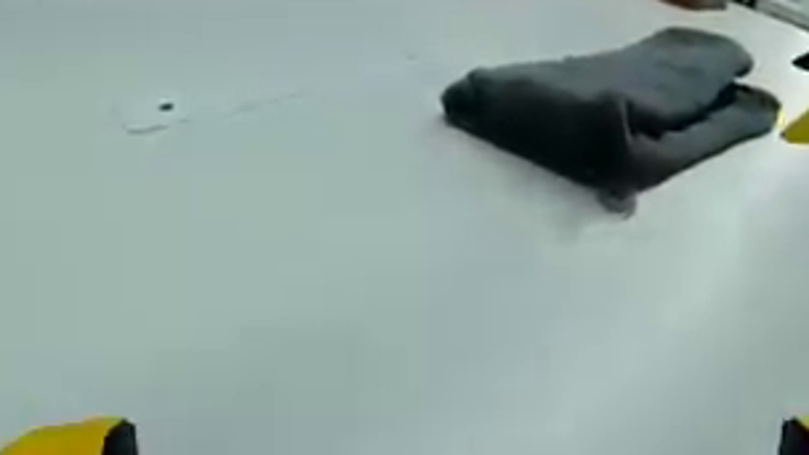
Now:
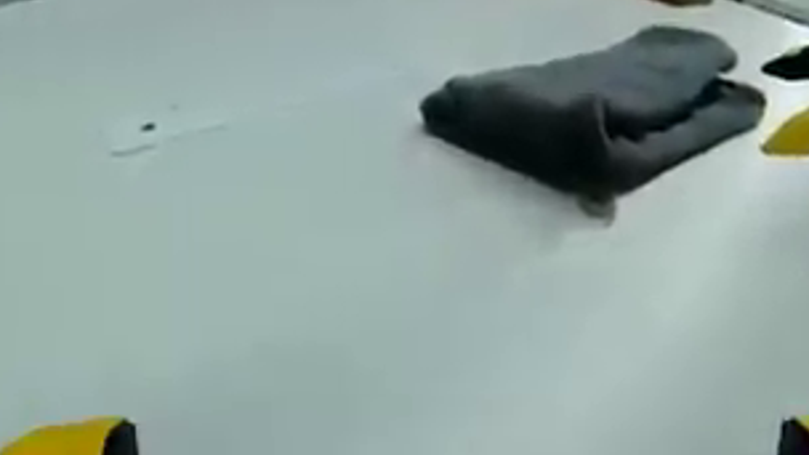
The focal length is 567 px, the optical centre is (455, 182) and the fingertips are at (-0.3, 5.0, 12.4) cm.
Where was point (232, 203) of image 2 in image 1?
[250, 187]
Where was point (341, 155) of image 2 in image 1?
[361, 143]
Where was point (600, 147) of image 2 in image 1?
[622, 142]
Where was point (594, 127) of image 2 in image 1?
[618, 121]
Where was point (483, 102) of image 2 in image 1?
[505, 94]
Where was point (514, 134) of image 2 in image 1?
[539, 125]
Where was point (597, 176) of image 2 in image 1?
[617, 172]
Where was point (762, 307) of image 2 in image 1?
[778, 305]
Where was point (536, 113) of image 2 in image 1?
[560, 105]
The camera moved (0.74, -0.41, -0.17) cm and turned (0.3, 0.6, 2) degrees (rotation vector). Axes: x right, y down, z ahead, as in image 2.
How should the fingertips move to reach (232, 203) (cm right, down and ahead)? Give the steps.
In image 1: (250, 187)
Lens distortion: too large to triangulate
Depth ≈ 26.9 cm
Right of the camera ≈ -11.2 cm
Down from the camera ≈ 1.1 cm
From the fingertips = (right, down, depth) − fingertips = (-11.2, 1.1, 26.9) − (-0.3, 5.0, 12.4) = (-10.9, -3.9, 14.5) cm
Would closing now pinch that exact spot? no
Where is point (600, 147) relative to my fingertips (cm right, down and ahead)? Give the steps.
In image 1: (622, 142)
Lens distortion: too large to triangulate
Depth ≈ 30.5 cm
Right of the camera ≈ 8.0 cm
Down from the camera ≈ -1.9 cm
From the fingertips = (right, down, depth) − fingertips = (8.0, -1.9, 30.5) − (-0.3, 5.0, 12.4) = (8.3, -6.9, 18.1) cm
Would closing now pinch that exact spot? no
